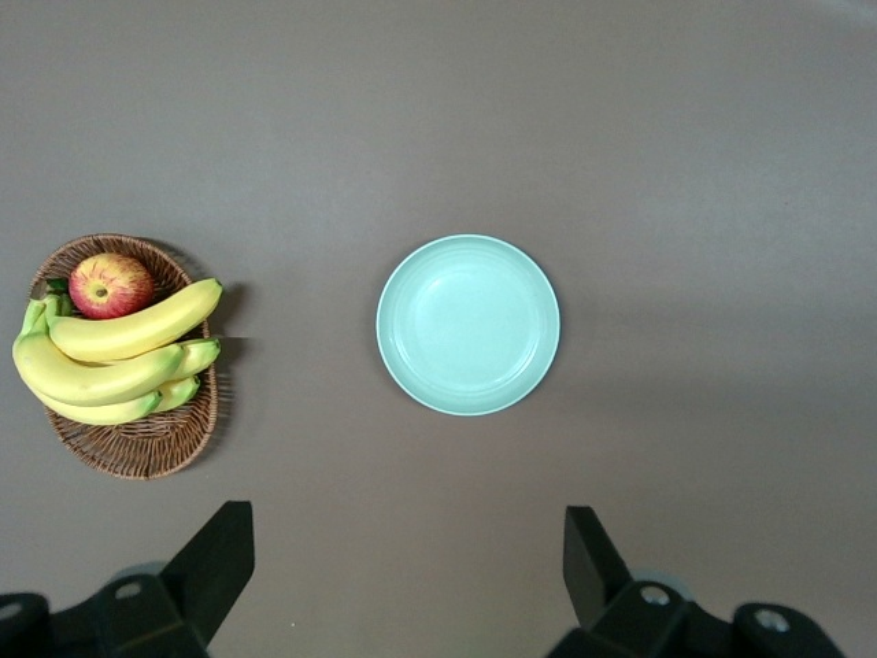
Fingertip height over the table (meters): 0.444
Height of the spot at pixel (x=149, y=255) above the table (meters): 0.030
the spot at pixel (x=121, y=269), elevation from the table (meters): 0.066
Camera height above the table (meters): 0.596
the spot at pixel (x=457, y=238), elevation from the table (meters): 0.021
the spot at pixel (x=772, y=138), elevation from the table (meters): 0.000
